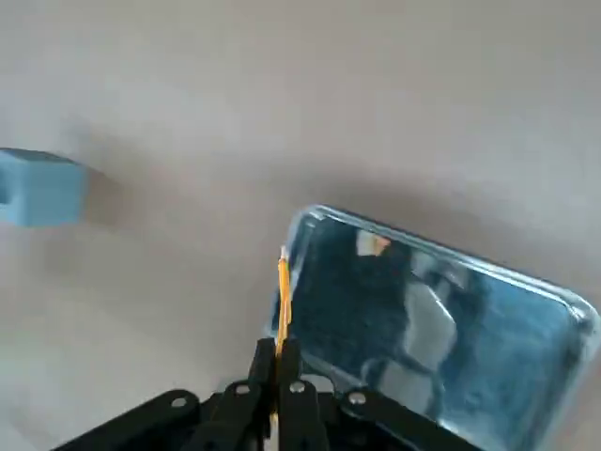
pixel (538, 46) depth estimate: 28.8 cm
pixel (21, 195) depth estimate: 46.7 cm
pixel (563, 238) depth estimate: 29.1 cm
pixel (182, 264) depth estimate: 46.5 cm
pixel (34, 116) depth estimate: 57.5 cm
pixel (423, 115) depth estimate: 33.0 cm
